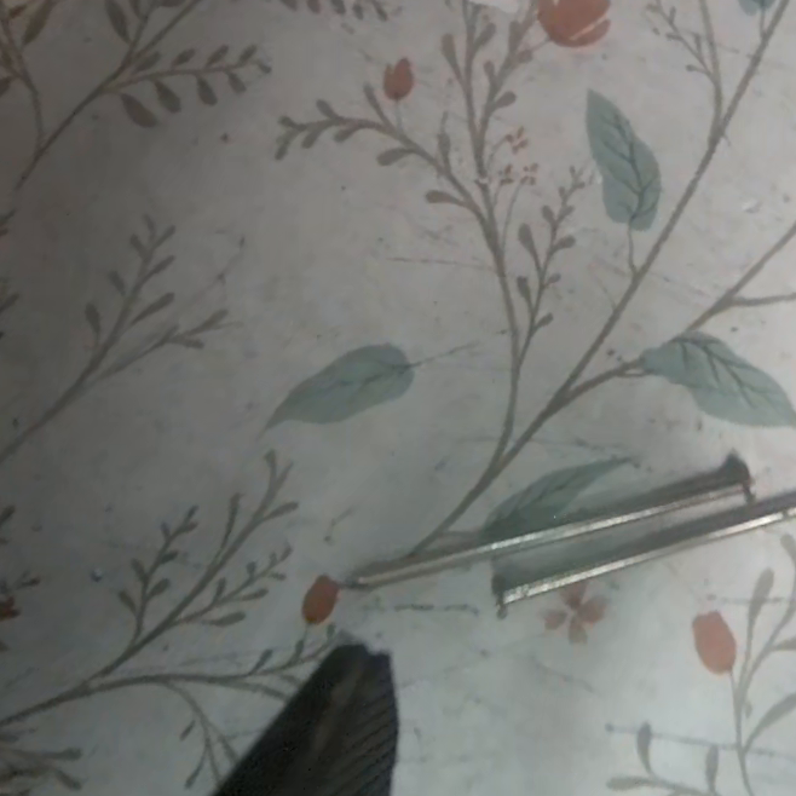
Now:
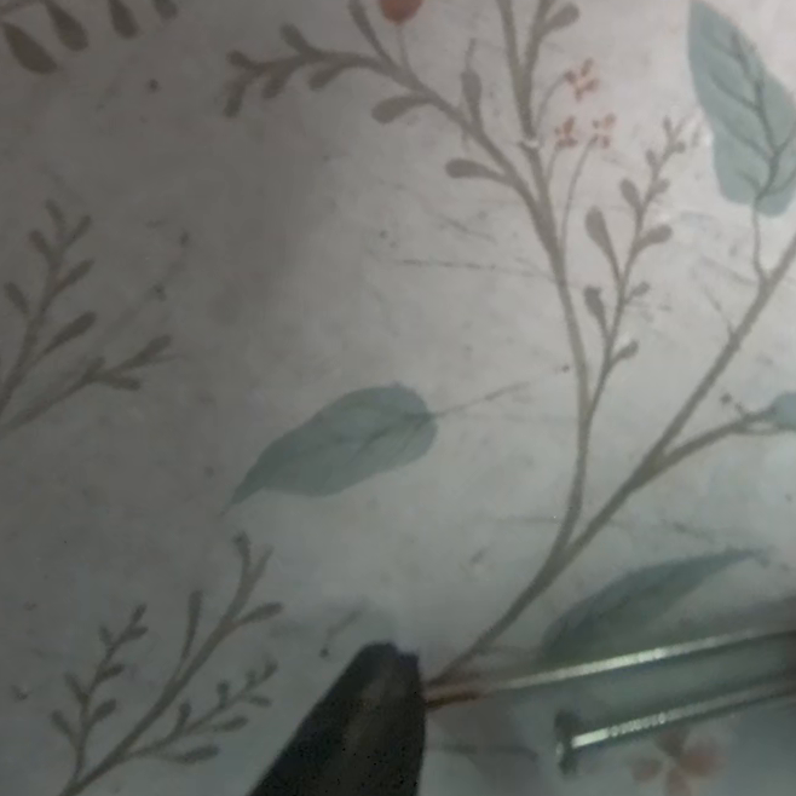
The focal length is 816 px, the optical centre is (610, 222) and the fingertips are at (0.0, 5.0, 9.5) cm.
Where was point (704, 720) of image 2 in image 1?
[595, 580]
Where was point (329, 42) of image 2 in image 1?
[349, 112]
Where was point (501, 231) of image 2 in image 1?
[461, 238]
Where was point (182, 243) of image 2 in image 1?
[239, 245]
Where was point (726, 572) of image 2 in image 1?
[611, 473]
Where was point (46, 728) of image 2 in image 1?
[114, 603]
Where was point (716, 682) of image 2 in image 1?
[603, 552]
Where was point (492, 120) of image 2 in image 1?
[457, 165]
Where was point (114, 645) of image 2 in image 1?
[171, 537]
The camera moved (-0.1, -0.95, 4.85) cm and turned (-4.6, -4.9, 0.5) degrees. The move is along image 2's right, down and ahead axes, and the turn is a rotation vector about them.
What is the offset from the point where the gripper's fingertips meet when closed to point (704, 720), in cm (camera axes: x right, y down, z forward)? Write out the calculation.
Same point in image 1: (595, 580)
Lens distortion: small
Without the rotation = (595, 580) rotated by (4.6, 4.9, -0.5) degrees = (667, 505)
Shift in y = 505 - 720 = -215 px
Pixels from centre = 505 - 222 = 283 px
Depth = (focal length * move down - pixels from centre * move ahead) / shift = (816 * (-0.95) - 283 * 4.85) / (-215) = (-775.2 - 1372.55) / (-215) = -2147.75 / (-215) = 10.0 cm
Right of the camera ≈ 1.1 cm
Down from the camera ≈ 5.7 cm
Offset = (right, down, depth) - fingertips = (1.1, 5.7, 10.0) - (0.0, 5.0, 9.5) = (1.1, 0.7, 0.5) cm
Between the fingers? yes
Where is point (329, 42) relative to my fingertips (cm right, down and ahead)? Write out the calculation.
Same point in image 1: (349, 112)
Lens distortion: small
Without the rotation = (349, 112) rotated by (4.6, 4.9, -0.5) degrees = (420, 50)
Shift in x = 420 - 329 = 91 px
Pixels from centre = 420 - 610 = -190 px
Depth = (focal length * move right - pixels from centre * move ahead) / shift = (816 * (-0.1) - (-190) * 4.85) / 91 = (-81.6 - (-921.5)) / 91 = 839.9 / 91 = 9.2 cm
Right of the camera = (x - centre x) * depth / focal length = (329 - 610) * 9.2 / 816 = -3.2 cm
Down from the camera = (y - centre y) * depth / focal length = (42 - 222) * 9.2 / 816 = -2.0 cm
Offset = (right, down, depth) - fingertips = (-3.2, -2.0, 9.2) - (0.0, 5.0, 9.5) = (-3.2, -7.0, -0.3) cm
Between the fingers? no
